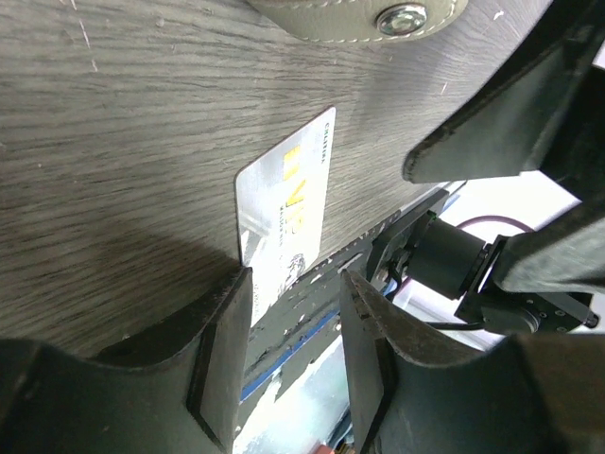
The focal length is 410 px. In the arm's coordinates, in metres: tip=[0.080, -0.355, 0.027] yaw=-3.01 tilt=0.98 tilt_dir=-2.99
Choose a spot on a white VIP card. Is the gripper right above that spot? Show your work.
White VIP card: at (281, 183)
Going straight down, the gripper lands at: (258, 258)
Offset right in the image: about 0.016 m
Offset up in the image: about 0.027 m
Image right, in the arm's axes = (cos(yaw), sin(yaw)) = (cos(-3.01), sin(-3.01)) = (-0.991, -0.131)
Image up, in the arm's axes = (-sin(yaw), cos(yaw)) = (0.131, -0.991)
Move = offset right * image right + offset up * image up = 0.016 * (-0.991, -0.131) + 0.027 * (0.131, -0.991) = (-0.012, -0.029) m
Target = tip + move = (0.080, -0.355) + (-0.012, -0.029) = (0.068, -0.384) m
Length of the move = sqrt((-0.012)^2 + (-0.029)^2) = 0.031 m
Lined up (within 0.02 m)? 0.031 >= 0.02, so no
